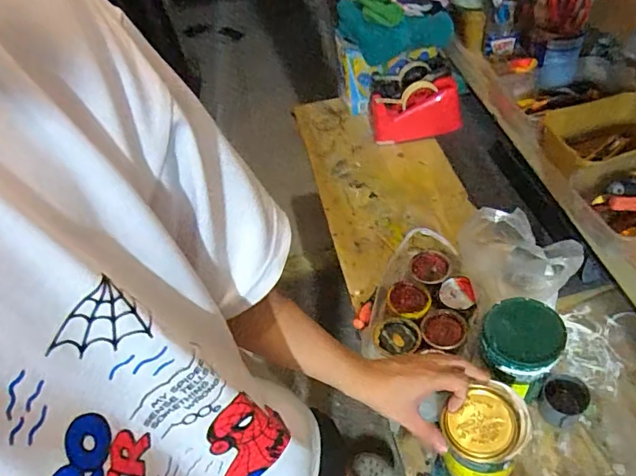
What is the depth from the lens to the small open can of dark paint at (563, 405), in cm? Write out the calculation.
Opposite edges: (536, 400), (590, 400)
Real size parallel to the image plane ≈ 8.0 cm
Size in the image = 590 − 536 = 54 px
Focal length ≈ 480 px
Distance = focal length × real size ÷ size in the image = 480 × 8.0 ÷ 54 = 71.1 cm
